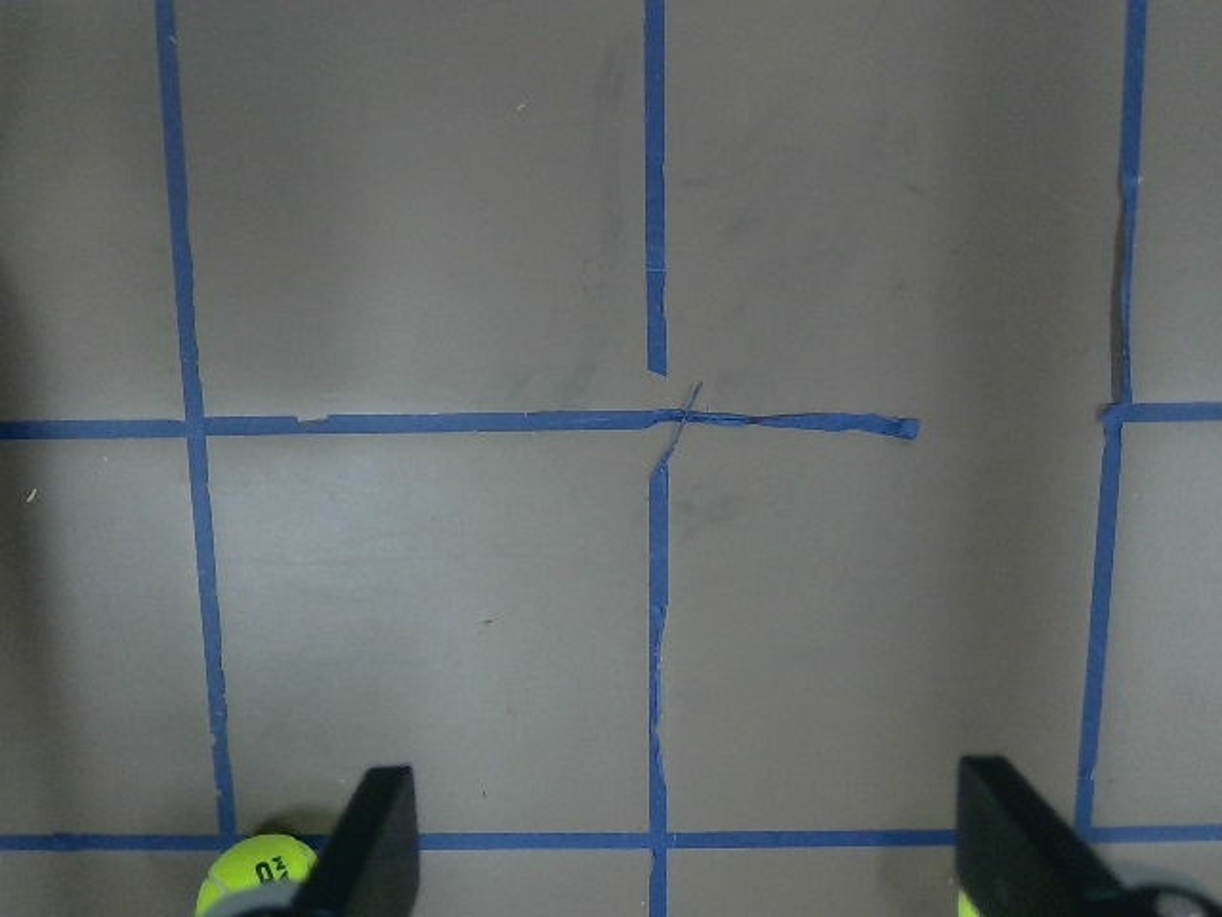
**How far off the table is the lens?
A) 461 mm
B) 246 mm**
A

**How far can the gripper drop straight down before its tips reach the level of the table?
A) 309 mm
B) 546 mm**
A

